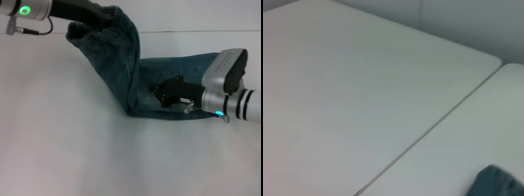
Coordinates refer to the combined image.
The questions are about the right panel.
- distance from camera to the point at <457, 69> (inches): 31.5
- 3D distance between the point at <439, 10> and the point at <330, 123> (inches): 16.2
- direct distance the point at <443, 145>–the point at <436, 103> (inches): 4.4
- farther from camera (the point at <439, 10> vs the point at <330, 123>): point at <439, 10>
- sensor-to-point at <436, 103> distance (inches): 27.4
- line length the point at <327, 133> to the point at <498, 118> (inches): 11.2
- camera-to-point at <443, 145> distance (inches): 23.8
